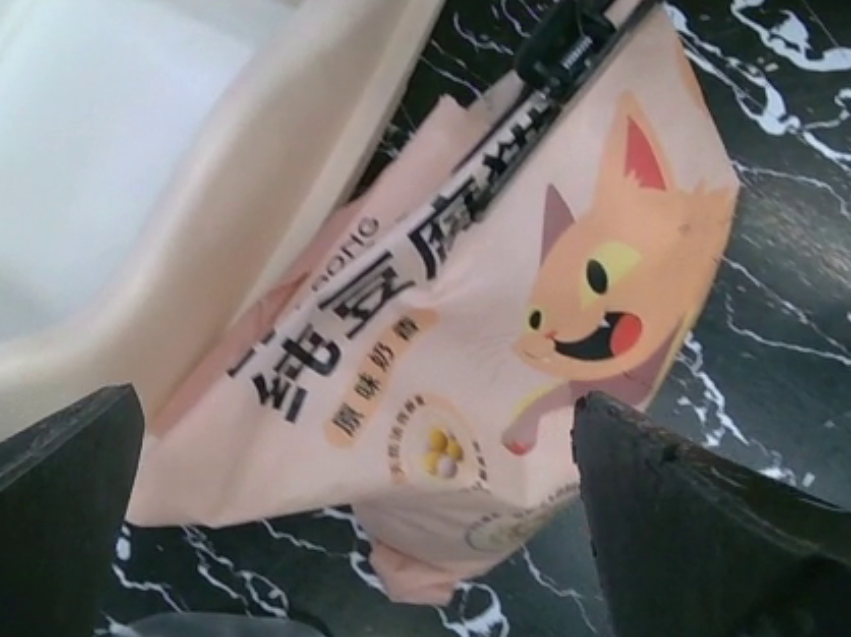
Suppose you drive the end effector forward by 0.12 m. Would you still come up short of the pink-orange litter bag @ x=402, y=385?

no

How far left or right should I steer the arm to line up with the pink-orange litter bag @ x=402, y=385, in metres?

Should be 0.015 m to the right.

